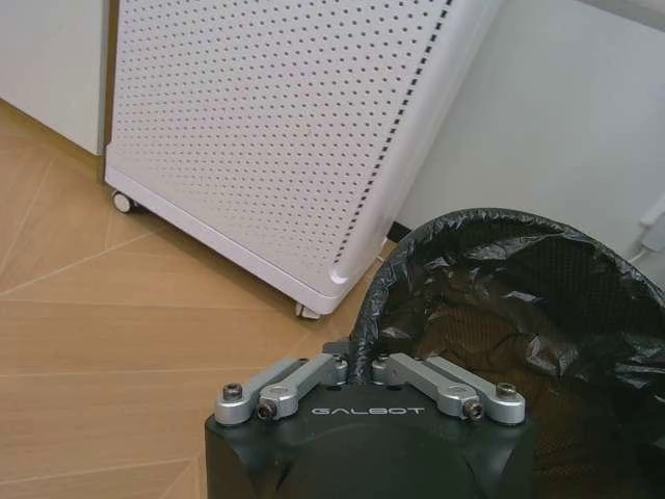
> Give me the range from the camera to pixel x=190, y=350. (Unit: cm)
It's 65.7 centimetres away.
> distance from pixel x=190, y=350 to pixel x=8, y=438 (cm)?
24.4 centimetres
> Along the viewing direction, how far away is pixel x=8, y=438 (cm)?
47.2 centimetres, roughly.
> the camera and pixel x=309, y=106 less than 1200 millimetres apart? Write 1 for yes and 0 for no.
1
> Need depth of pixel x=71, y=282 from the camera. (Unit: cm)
I'd say 68.5 centimetres.
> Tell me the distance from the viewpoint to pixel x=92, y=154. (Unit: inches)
Somewhere near 37.2 inches.
